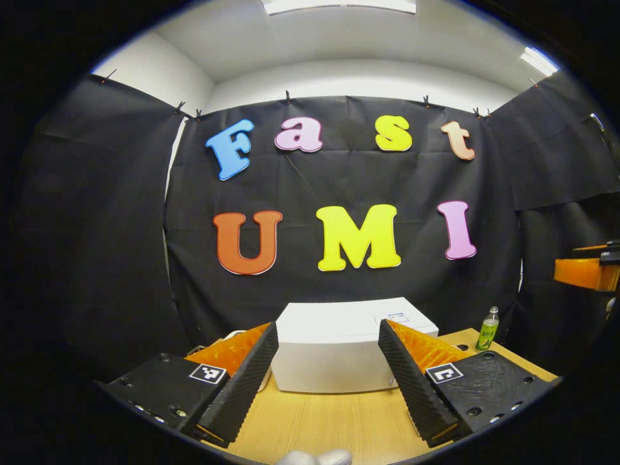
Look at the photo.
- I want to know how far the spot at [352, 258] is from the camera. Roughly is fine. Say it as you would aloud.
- thirty-one inches
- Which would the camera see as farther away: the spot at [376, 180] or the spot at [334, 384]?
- the spot at [376, 180]
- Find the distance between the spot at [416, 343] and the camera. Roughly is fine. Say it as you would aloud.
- four inches
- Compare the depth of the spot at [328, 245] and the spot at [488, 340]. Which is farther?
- the spot at [328, 245]
